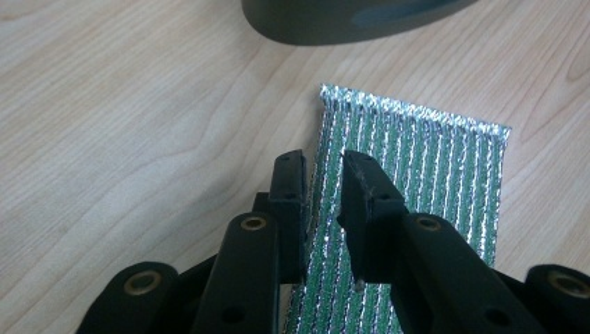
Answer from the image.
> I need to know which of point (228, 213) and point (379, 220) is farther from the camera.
point (228, 213)
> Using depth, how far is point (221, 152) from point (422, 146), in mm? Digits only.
94
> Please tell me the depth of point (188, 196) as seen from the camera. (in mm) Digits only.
138
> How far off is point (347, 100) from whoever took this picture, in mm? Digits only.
143
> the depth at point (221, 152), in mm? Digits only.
143
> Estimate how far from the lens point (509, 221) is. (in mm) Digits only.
150
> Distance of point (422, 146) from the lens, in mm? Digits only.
140
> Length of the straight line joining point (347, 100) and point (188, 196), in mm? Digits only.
86
